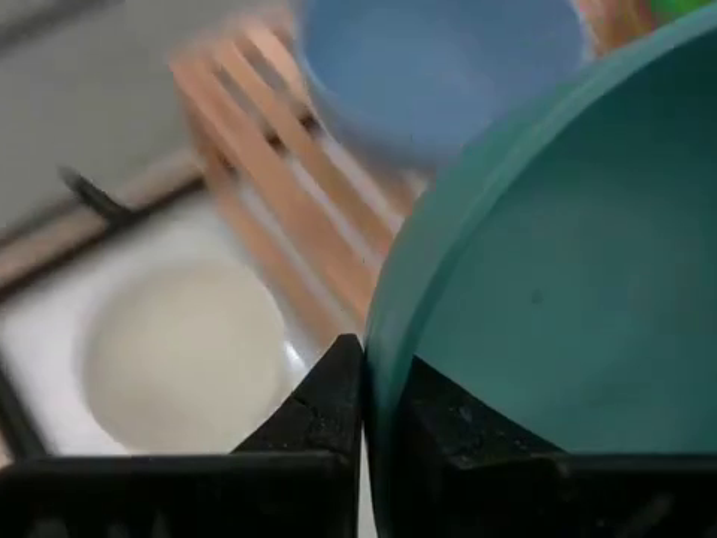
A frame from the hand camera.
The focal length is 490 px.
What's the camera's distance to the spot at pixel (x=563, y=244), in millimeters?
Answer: 126mm.
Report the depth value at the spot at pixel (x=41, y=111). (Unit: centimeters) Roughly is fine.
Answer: 132cm.
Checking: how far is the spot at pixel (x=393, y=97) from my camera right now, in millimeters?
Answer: 244mm.
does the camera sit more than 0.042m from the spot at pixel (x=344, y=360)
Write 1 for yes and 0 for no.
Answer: 1
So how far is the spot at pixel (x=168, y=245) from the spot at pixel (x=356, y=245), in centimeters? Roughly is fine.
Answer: 24cm.
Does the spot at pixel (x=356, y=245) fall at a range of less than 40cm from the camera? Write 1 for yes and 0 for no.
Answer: 1
